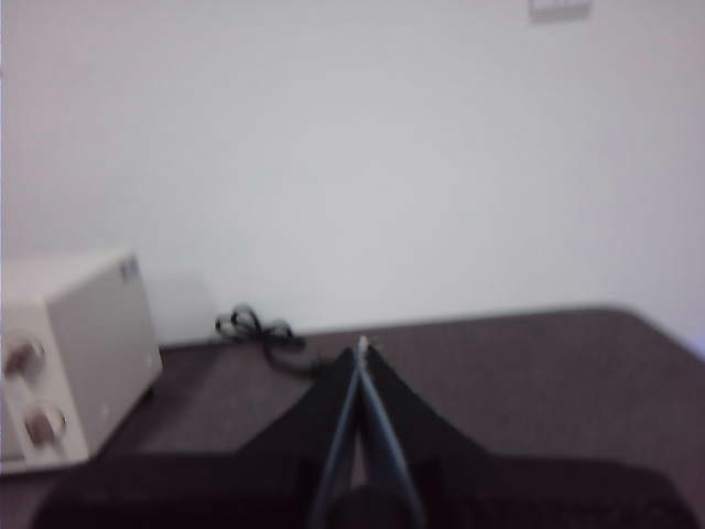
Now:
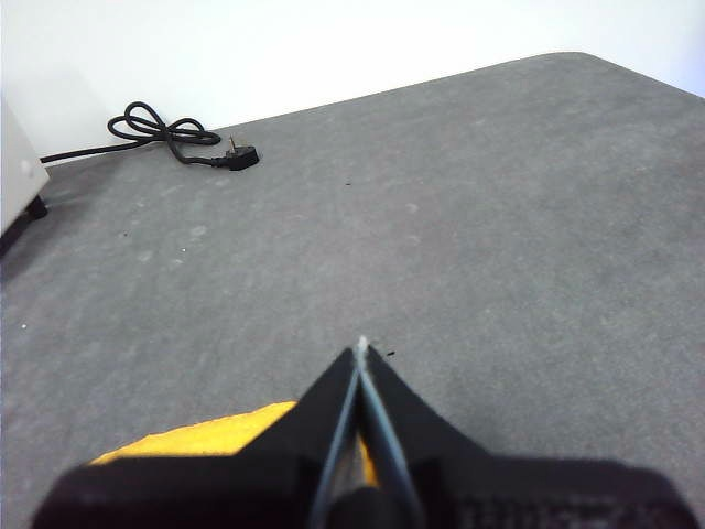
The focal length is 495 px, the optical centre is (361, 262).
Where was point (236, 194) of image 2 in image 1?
hidden
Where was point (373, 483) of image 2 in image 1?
on the gripper
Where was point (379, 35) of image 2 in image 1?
[449, 278]
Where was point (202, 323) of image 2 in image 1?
out of view
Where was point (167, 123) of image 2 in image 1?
[264, 328]
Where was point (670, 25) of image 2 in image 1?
out of view
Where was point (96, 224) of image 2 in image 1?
[195, 417]
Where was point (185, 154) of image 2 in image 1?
[275, 359]
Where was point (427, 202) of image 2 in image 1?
hidden
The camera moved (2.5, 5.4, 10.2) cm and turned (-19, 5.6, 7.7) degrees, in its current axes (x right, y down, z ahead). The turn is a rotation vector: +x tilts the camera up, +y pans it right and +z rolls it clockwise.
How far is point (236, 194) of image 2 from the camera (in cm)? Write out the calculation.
Match in image 1: hidden, so can't triangulate
Depth ≈ 51.5 cm
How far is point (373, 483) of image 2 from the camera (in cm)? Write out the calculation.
Match in image 1: it moves with the camera, so can't triangulate
Depth ≈ 10.4 cm
